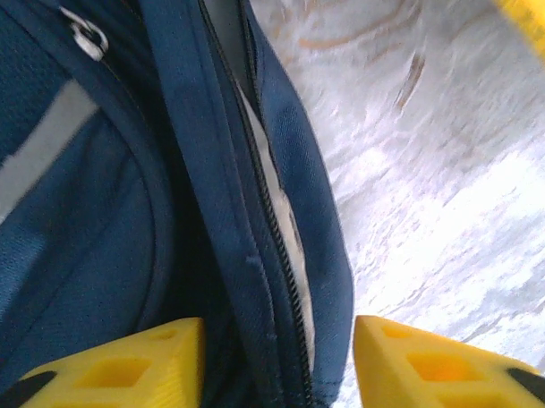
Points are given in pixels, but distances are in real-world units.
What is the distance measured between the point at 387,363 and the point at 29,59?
0.106 meters

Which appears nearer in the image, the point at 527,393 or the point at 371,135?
the point at 527,393

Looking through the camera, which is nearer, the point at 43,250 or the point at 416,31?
the point at 43,250

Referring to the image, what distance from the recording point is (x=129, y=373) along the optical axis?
72mm

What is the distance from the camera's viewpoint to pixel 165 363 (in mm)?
67

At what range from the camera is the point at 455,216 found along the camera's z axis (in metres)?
0.156

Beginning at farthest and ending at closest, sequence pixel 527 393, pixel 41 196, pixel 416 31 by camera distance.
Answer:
pixel 416 31
pixel 41 196
pixel 527 393

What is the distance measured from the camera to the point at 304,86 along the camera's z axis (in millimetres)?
151

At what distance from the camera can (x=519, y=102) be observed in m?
0.151

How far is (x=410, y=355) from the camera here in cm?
6.9

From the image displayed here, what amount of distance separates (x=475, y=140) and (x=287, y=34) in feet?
0.307

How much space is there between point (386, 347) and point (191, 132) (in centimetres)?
6.1

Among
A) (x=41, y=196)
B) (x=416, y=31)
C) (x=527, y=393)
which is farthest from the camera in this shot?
(x=416, y=31)

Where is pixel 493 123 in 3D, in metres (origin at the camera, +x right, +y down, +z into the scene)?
(0.096, -0.035, 0.152)

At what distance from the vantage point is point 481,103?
0.152 m

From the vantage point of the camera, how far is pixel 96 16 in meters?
0.092

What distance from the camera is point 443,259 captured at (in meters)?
0.158

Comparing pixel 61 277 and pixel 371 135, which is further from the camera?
pixel 371 135

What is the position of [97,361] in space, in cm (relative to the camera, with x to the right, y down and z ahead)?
(-3.4, 3.1, 6.8)

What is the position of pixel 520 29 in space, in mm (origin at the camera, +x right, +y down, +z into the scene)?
(105, -74, 148)

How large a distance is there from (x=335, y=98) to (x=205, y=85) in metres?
0.088

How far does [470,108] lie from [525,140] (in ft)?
0.092

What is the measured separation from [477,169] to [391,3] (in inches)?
3.17
